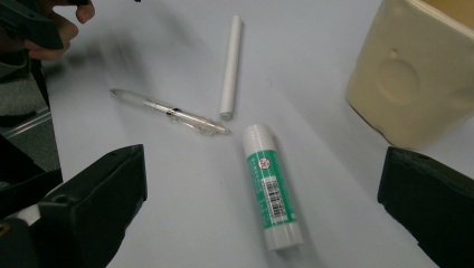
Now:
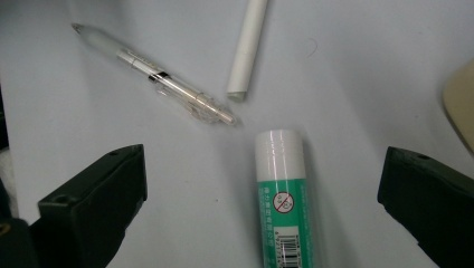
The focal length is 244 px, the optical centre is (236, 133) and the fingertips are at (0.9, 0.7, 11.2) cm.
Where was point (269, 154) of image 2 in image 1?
[250, 138]
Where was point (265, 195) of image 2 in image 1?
[252, 163]
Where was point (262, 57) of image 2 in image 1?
[239, 92]
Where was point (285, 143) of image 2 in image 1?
[259, 131]
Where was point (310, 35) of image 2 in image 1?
[266, 77]
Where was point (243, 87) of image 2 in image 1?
[229, 109]
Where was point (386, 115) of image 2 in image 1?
[320, 115]
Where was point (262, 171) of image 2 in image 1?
[248, 150]
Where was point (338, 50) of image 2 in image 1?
[285, 83]
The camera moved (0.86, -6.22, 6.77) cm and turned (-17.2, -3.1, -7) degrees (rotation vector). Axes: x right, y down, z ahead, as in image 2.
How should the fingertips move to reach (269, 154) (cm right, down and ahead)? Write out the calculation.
Match in image 1: (250, 138)
Lens distortion: small
Without the rotation = (250, 138) rotated by (17.2, 3.1, 7) degrees = (268, 66)
Parallax in y = 66 − 154 = -88 px
Pixels from centre = 66 − 133 = -67 px
Depth = (focal length × move down − pixels from centre × move ahead) / parallax = (244 × (-6.22) − (-67) × 6.77) / (-88) = (-1517.68 − (-453.59)) / (-88) = -1064.09 / (-88) = 12.1 cm
Right of the camera = (x − centre x) × depth / focal length = (269 − 236) × 12.1 / 244 = 1.6 cm
Down from the camera = (y − centre y) × depth / focal length = (154 − 133) × 12.1 / 244 = 1.0 cm
Offset = (right, down, depth) − fingertips = (1.6, 1.0, 12.1) − (0.9, 0.7, 11.2) = (0.7, 0.3, 0.9) cm
Between the fingers? maybe
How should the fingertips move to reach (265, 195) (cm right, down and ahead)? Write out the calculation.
Match in image 1: (252, 163)
Lens distortion: small
Without the rotation = (252, 163) rotated by (17.2, 3.1, 7) degrees = (266, 92)
Parallax in y = 92 − 195 = -103 px
Pixels from centre = 92 − 133 = -41 px
Depth = (focal length × move down − pixels from centre × move ahead) / parallax = (244 × (-6.22) − (-41) × 6.77) / (-103) = (-1517.68 − (-277.57)) / (-103) = -1240.11 / (-103) = 12.0 cm
Right of the camera = (x − centre x) × depth / focal length = (265 − 236) × 12.0 / 244 = 1.4 cm
Down from the camera = (y − centre y) × depth / focal length = (195 − 133) × 12.0 / 244 = 3.0 cm
Offset = (right, down, depth) − fingertips = (1.4, 3.0, 12.0) − (0.9, 0.7, 11.2) = (0.5, 2.3, 0.8) cm
Between the fingers? no
